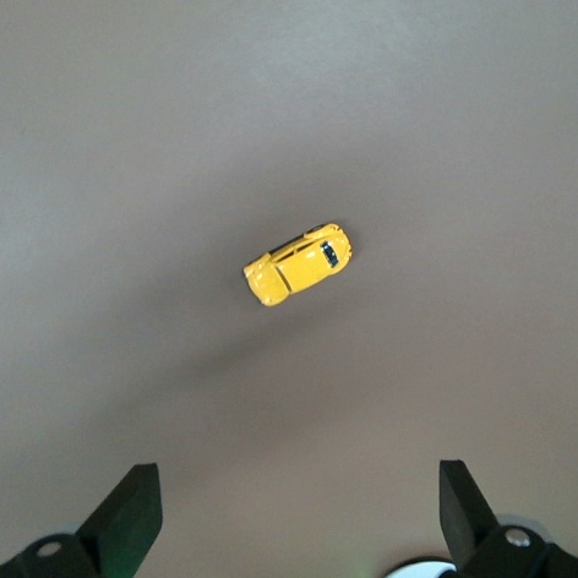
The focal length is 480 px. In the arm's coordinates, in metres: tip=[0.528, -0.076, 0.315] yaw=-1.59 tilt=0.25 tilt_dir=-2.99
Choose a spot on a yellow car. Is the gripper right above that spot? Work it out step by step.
Yellow car: pixel (290, 268)
Going straight down, the gripper lands at: (303, 248)
Error right in the picture ≈ -0.013 m
Error up in the picture ≈ -0.018 m
Picture right, in the arm's axes = (cos(yaw), sin(yaw)) = (cos(-1.59), sin(-1.59)) = (-0.019, -1.000)
Picture up, in the arm's axes = (-sin(yaw), cos(yaw)) = (1.000, -0.019)
Move = error right * picture right + error up * picture up = -0.013 * (-0.019, -1.000) + (-0.018) * (1.000, -0.019) = (-0.018, 0.013) m
Target = tip + move = (0.528, -0.076) + (-0.018, 0.013) = (0.510, -0.063) m
Length of the move = sqrt((-0.018)^2 + 0.013^2) = 0.022 m
Lined up (within 0.02 m)? 0.022 >= 0.02, so no
